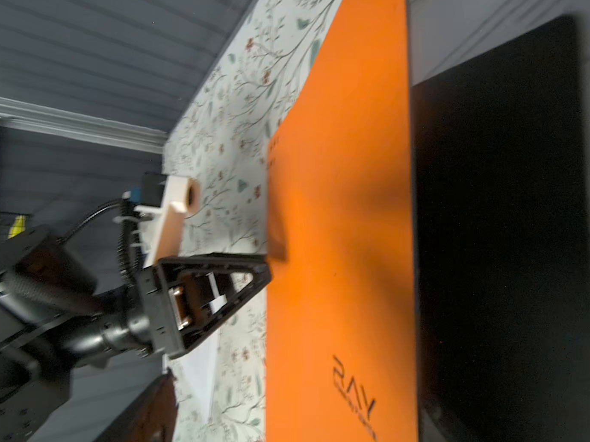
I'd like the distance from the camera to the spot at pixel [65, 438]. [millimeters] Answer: Roughly 627 millimeters.
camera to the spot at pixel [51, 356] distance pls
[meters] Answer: Roughly 0.240 meters.
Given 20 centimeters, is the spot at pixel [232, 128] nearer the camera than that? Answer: No.
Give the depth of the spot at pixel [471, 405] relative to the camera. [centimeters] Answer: Roughly 16.2 centimeters.
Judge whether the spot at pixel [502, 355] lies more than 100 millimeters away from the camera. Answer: Yes.
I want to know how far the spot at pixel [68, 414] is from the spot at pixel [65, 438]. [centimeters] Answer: Roughly 4.7 centimeters.
